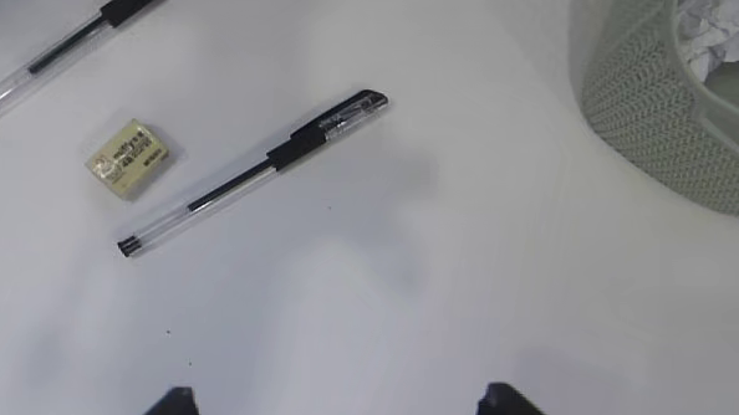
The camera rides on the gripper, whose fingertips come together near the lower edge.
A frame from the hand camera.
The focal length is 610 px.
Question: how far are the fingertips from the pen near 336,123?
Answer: approximately 214 millimeters

